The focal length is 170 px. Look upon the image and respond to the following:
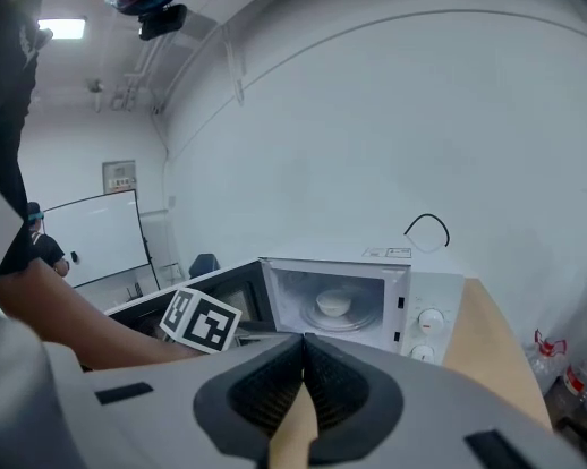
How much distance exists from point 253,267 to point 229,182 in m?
1.054

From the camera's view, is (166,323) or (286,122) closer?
(166,323)

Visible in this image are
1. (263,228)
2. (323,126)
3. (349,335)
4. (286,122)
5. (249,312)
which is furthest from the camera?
(263,228)

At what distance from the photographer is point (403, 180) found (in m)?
0.627

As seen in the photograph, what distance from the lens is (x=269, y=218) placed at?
1.087 meters

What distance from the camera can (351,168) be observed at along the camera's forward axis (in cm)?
74.9

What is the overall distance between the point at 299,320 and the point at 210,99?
1.838 metres

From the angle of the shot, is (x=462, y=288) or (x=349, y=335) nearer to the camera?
(x=462, y=288)

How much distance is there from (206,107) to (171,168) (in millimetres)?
979

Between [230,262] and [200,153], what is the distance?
1048mm

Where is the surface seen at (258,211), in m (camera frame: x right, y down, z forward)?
(-0.229, -0.155, 1.128)

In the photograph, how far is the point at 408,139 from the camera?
1.913 feet

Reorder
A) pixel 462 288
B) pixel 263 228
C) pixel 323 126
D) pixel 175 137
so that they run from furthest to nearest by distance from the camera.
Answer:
pixel 175 137 > pixel 263 228 > pixel 323 126 > pixel 462 288

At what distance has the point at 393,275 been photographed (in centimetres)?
24.3

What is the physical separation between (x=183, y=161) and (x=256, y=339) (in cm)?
208.4

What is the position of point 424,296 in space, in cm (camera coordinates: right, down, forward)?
(18.4, 8.5, 19.3)

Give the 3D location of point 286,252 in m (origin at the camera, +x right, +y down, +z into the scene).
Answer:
(-0.019, 0.044, 0.425)

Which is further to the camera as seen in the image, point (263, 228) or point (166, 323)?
point (263, 228)

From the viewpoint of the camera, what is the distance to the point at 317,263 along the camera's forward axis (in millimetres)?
324

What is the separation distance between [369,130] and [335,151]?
184 millimetres

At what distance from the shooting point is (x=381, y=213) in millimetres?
708

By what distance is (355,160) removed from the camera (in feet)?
2.402

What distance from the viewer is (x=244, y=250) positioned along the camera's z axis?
129.2 cm
